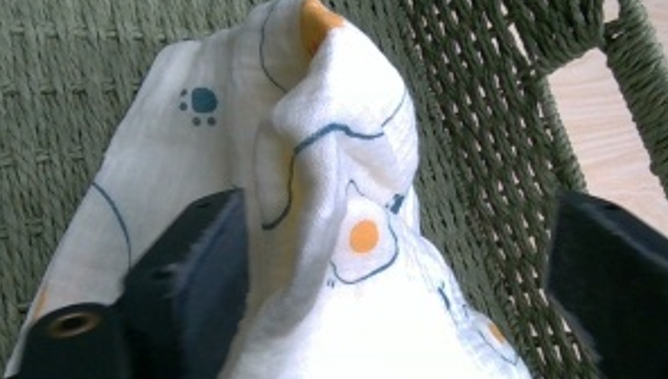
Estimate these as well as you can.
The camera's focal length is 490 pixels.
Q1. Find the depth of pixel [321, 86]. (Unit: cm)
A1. Around 11.7 centimetres.

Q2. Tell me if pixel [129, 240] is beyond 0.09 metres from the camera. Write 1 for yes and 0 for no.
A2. 1

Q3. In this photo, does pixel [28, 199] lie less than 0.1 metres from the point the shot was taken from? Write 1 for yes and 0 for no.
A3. 0

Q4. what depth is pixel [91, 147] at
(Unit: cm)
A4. I'd say 18.7 centimetres.

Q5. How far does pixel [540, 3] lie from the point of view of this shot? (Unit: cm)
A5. Its depth is about 20.9 centimetres.

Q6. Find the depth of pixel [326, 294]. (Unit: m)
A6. Roughly 0.136 metres from the viewpoint.

